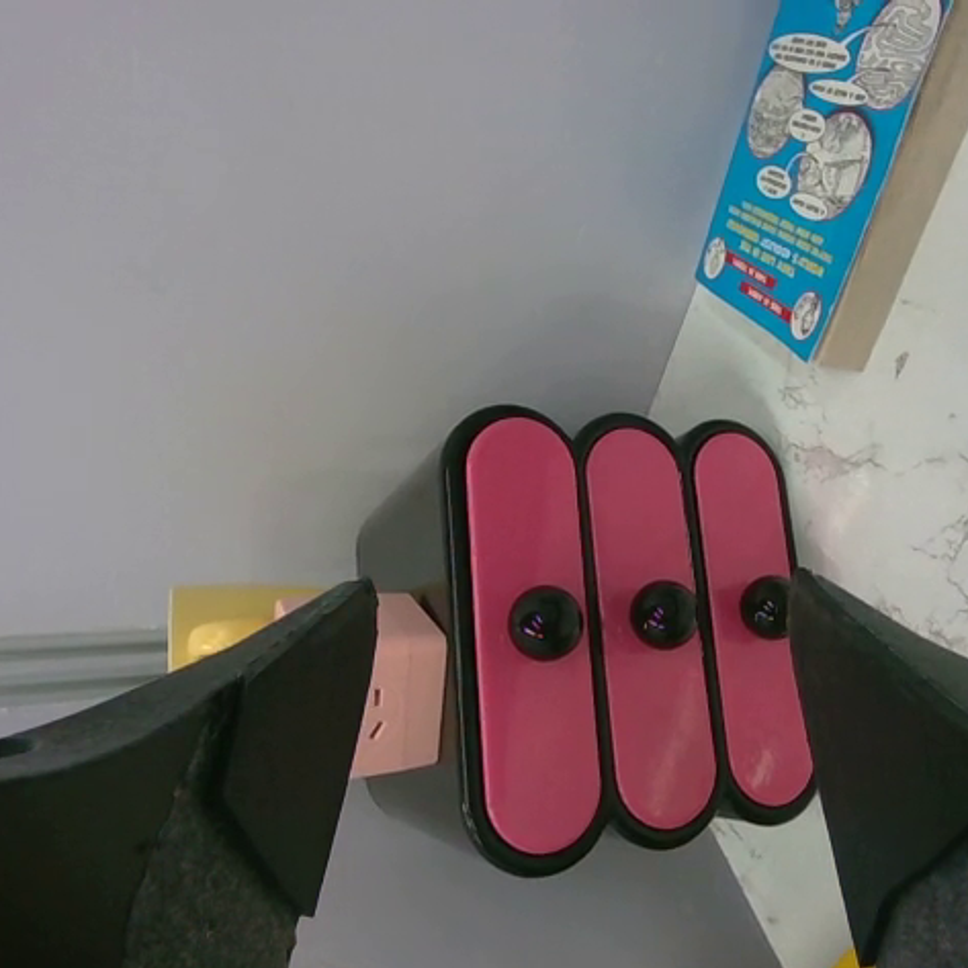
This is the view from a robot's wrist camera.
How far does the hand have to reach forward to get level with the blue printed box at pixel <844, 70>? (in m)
0.29

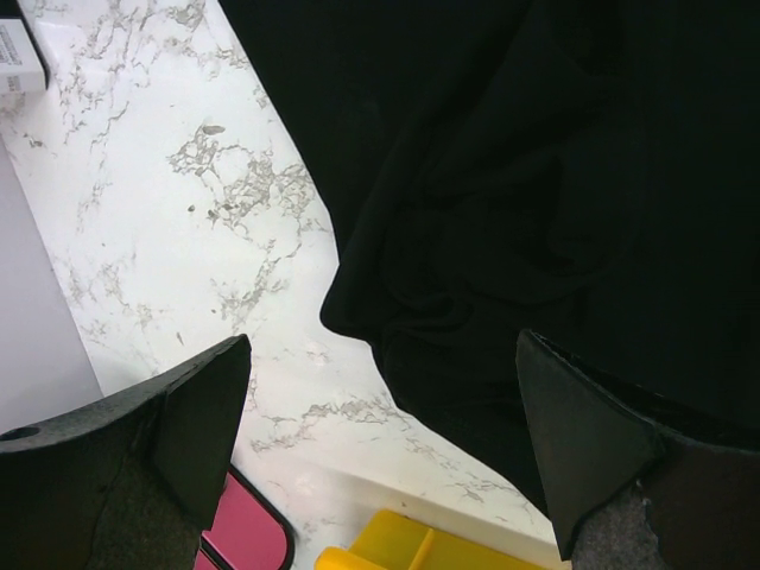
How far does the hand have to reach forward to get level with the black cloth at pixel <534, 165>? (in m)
0.06

